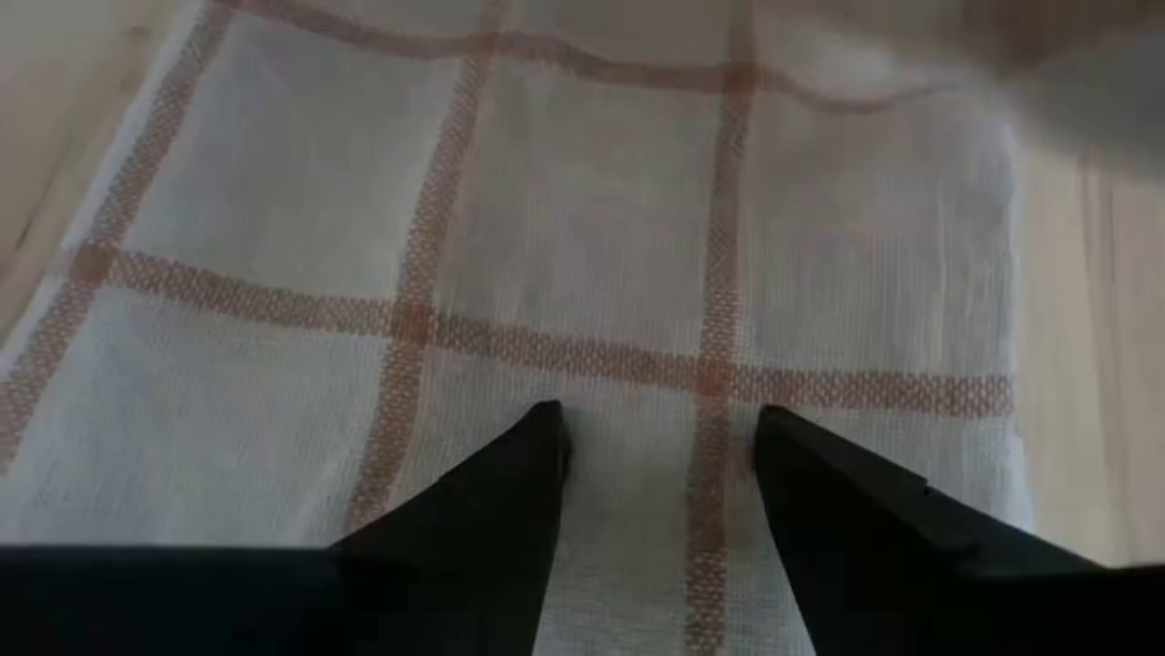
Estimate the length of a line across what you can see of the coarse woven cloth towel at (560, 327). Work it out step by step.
Actual span ≈ 18.7 cm
Edge pixels: (19, 327), (1011, 327)
Span in pixels = 1011 − 19 = 992 px
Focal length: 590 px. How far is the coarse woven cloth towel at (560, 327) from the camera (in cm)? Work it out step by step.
Distance from the camera = focal length × actual span ÷ span in pixels = 590 × 18.7 ÷ 992 = 11.1 cm
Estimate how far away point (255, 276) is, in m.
0.113
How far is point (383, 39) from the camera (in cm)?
12.7
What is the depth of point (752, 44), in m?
0.129
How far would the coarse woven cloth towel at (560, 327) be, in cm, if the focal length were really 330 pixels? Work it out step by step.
Distance from the camera = focal length × actual span ÷ span in pixels = 330 × 18.7 ÷ 992 = 6.2 cm
